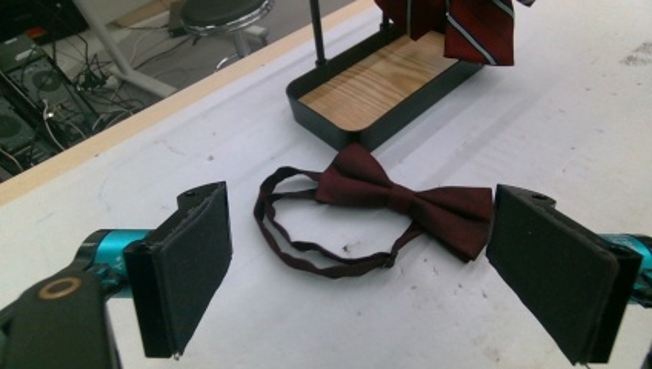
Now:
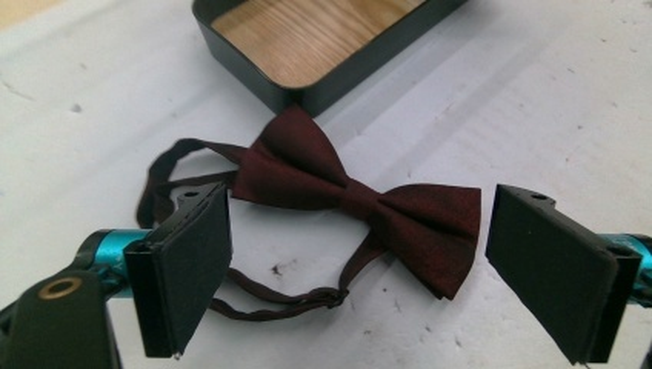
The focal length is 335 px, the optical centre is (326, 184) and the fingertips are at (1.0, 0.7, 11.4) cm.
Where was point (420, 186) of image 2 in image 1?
[445, 188]
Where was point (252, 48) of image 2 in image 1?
[324, 112]
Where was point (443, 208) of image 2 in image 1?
[463, 200]
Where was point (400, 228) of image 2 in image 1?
[431, 212]
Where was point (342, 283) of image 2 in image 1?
[393, 249]
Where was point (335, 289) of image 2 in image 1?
[388, 253]
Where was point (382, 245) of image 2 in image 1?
[420, 227]
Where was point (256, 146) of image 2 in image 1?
[329, 170]
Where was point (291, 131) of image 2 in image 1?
[352, 157]
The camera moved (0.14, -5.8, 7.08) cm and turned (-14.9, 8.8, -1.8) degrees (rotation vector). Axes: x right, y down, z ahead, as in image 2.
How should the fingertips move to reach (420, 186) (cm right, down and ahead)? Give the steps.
Same point in image 1: (445, 188)
Lens distortion: small
With the camera's turn undone = (445, 188) rotated by (14.9, -8.8, 1.8) degrees = (393, 104)
Disparity in y = 104 - 186 = -82 px
Pixels from centre = 104 - 184 = -80 px
Depth = (focal length * move down - pixels from centre * move ahead) / disparity = (335 * (-5.8) - (-80) * 7.08) / (-82) = (-1943 - (-566.4)) / (-82) = -1376.6 / (-82) = 16.8 cm
Right of the camera = (x - centre x) * depth / focal length = (420 - 326) * 16.8 / 335 = 4.7 cm
Down from the camera = (y - centre y) * depth / focal length = (186 - 184) * 16.8 / 335 = 0.1 cm
Offset = (right, down, depth) - fingertips = (4.7, 0.1, 16.8) - (1.0, 0.7, 11.4) = (3.7, -0.6, 5.4) cm
Between the fingers? no
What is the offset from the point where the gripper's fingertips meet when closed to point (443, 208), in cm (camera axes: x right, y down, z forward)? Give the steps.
Same point in image 1: (463, 200)
Lens distortion: small
With the camera's turn undone = (463, 200) rotated by (14.9, -8.8, 1.8) degrees = (409, 116)
Disparity in y = 116 - 208 = -92 px
Pixels from centre = 116 - 184 = -68 px
Depth = (focal length * move down - pixels from centre * move ahead) / disparity = (335 * (-5.8) - (-68) * 7.08) / (-92) = (-1943 - (-481.44)) / (-92) = -1461.56 / (-92) = 15.9 cm
Right of the camera = (x - centre x) * depth / focal length = (443 - 326) * 15.9 / 335 = 5.6 cm
Down from the camera = (y - centre y) * depth / focal length = (208 - 184) * 15.9 / 335 = 1.1 cm
Offset = (right, down, depth) - fingertips = (5.6, 1.1, 15.9) - (1.0, 0.7, 11.4) = (4.6, 0.4, 4.5) cm
Between the fingers? no
